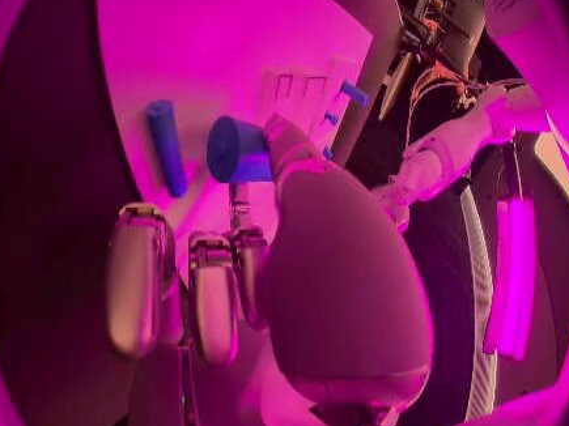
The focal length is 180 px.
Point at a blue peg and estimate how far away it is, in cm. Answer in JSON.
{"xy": [166, 147], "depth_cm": 7.8}
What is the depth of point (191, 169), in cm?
12.0
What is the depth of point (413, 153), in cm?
32.2
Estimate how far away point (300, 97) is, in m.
0.157
